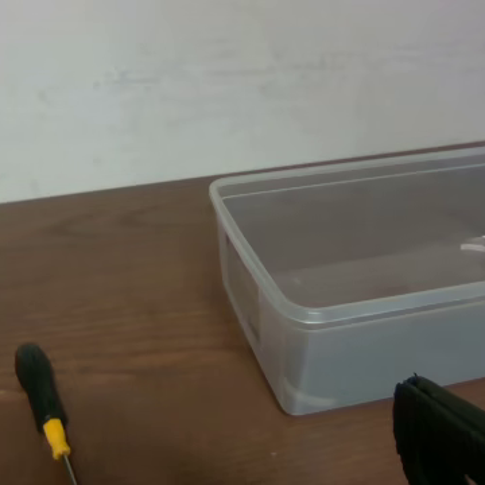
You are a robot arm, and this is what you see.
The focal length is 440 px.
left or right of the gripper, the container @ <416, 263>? Right.
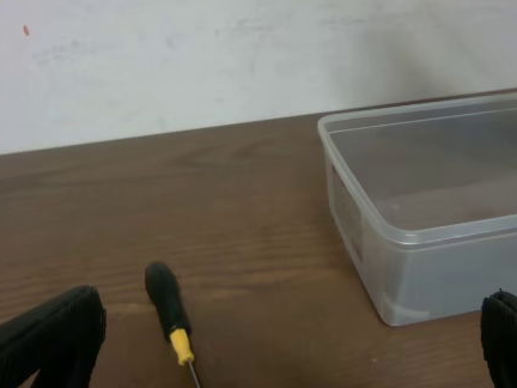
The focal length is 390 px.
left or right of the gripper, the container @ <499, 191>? Right.
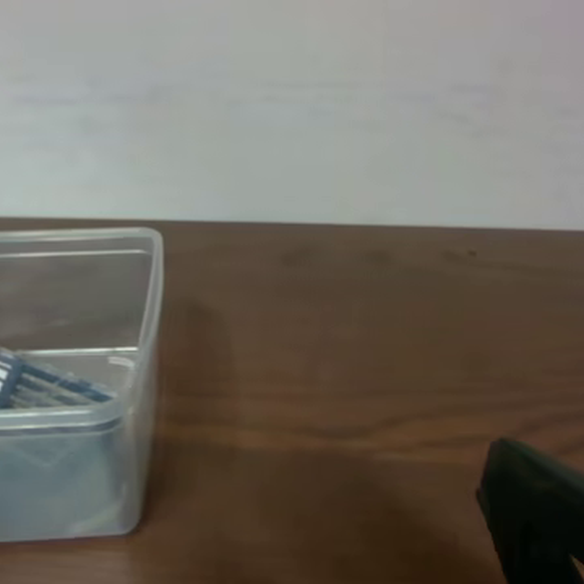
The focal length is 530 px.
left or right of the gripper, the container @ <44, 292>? Left.
